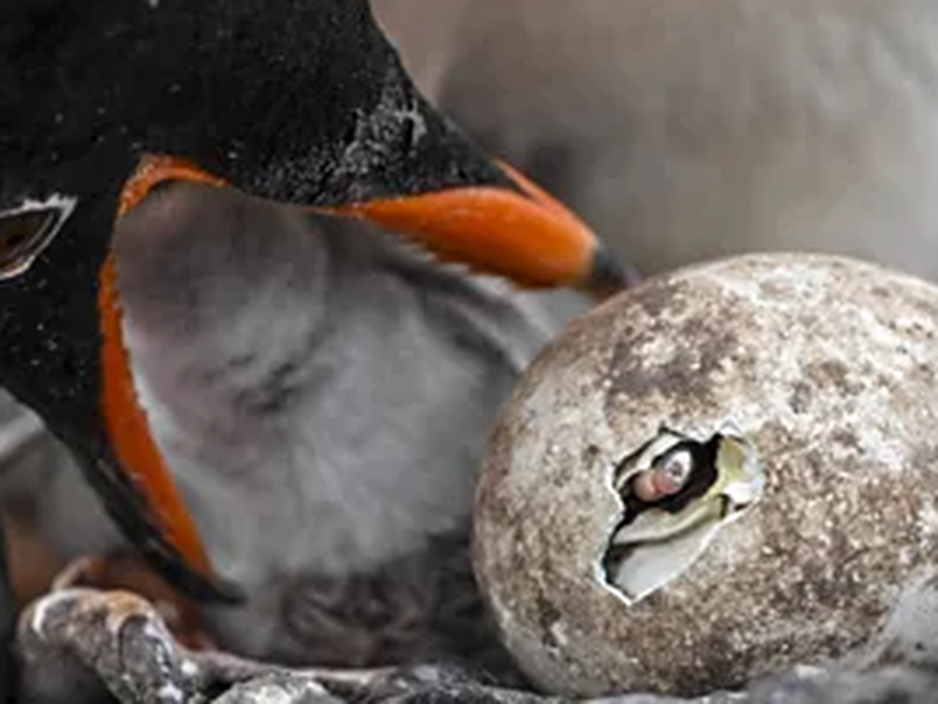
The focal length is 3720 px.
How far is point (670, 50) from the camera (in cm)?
44.5
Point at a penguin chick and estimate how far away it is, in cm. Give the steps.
Position in the image: (316, 422)
Opposite edges: (218, 190), (411, 656)
Apparent size = √((411 - 218)² + (656 - 190)²) = 504 px
Real size ≈ 5.8 cm
Depth = focal length · real size / apparent size = 3720 · 5.8 / 504 = 42.8 cm
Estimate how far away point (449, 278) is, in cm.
42.8
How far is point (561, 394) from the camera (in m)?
0.384
